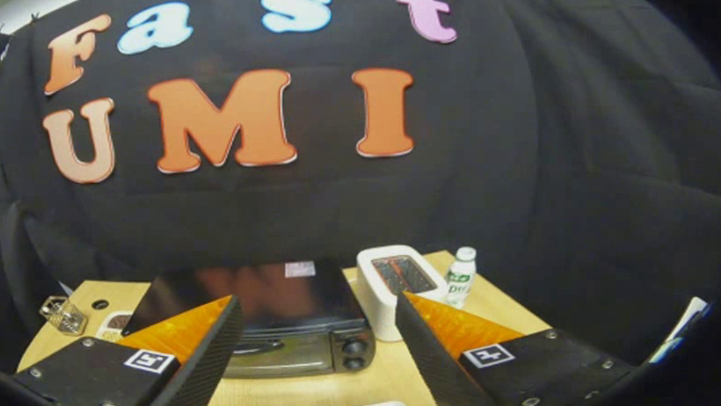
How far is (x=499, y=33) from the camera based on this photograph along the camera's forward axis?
0.764m

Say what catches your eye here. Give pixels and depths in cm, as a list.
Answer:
- toaster oven (274, 318): 36.4 cm

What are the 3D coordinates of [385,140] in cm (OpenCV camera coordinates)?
(6.9, -18.3, 75.3)

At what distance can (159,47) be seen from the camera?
0.515 m

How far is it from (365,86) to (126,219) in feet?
2.486

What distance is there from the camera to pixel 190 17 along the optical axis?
51.4 cm

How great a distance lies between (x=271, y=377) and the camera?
408 mm

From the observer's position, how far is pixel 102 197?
58.3 centimetres

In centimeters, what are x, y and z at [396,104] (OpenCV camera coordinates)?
(10.1, -29.2, 73.3)

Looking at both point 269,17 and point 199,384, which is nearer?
point 199,384

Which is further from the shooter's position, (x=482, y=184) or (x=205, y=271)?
(x=482, y=184)

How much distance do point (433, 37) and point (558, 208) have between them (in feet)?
2.462

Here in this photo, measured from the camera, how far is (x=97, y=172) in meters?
0.559

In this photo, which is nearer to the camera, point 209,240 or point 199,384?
point 199,384

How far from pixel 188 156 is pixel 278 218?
29.1 cm

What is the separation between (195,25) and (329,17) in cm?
34.6

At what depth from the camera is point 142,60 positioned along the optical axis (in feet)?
1.676

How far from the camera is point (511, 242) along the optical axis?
98.2cm
